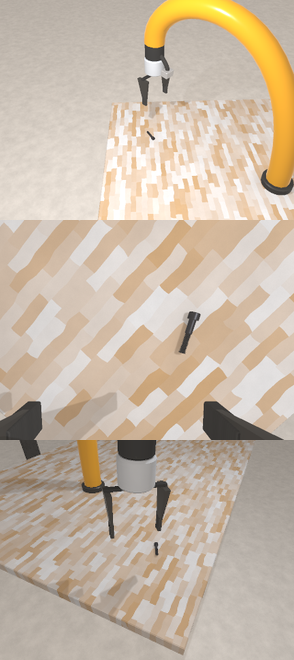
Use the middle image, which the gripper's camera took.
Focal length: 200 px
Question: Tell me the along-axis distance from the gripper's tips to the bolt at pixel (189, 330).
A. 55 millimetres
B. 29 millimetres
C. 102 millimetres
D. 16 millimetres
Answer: C

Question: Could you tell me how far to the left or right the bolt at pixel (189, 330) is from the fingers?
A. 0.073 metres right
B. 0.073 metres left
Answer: A

